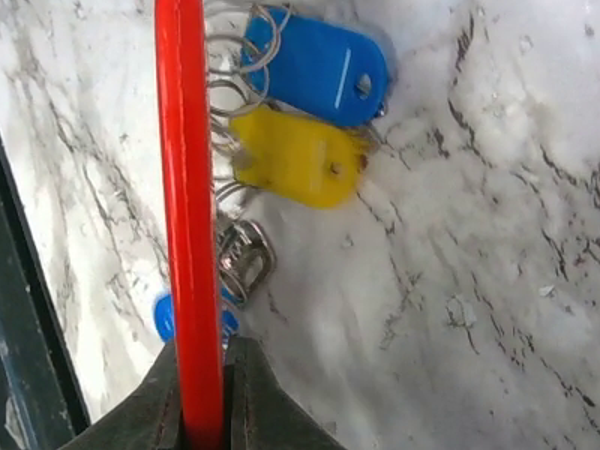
What is the distance between the camera and the spot at pixel (492, 75)?
Approximately 12.7 centimetres.
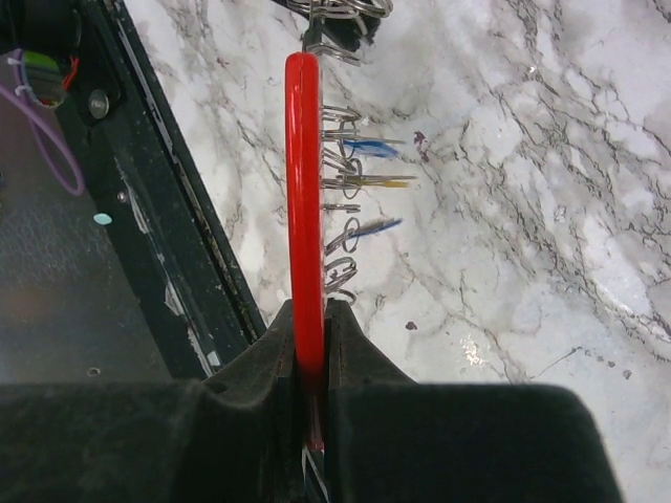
What is the distance between the camera and the spot at pixel (115, 209)?
Approximately 46.2 centimetres.
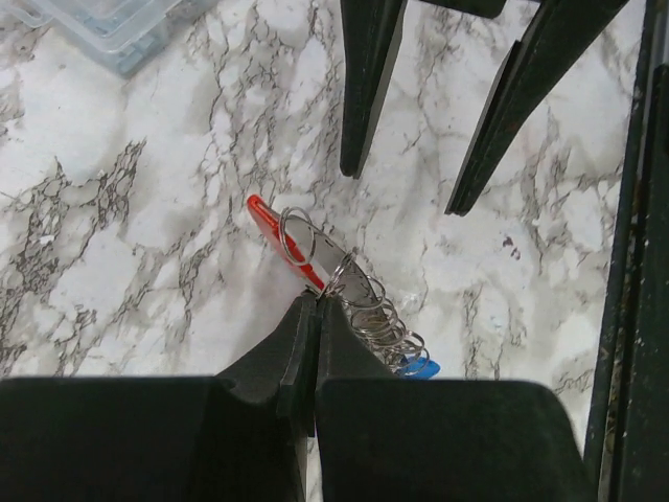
What is the distance between the camera and the spot at pixel (84, 96)?
Approximately 29.1 centimetres.
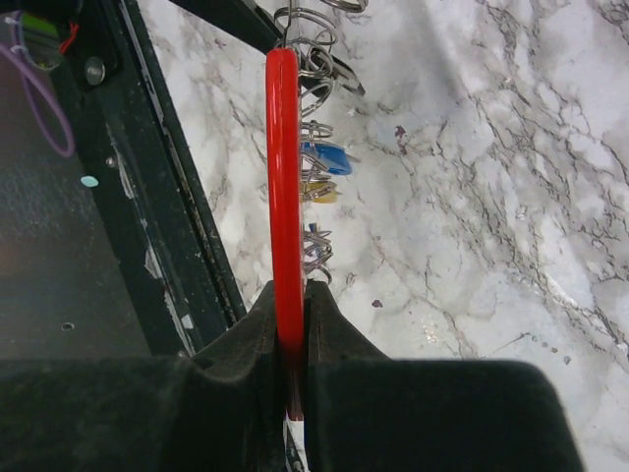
What is the distance between the camera and the spot at pixel (88, 66)?
Approximately 43.2 centimetres.
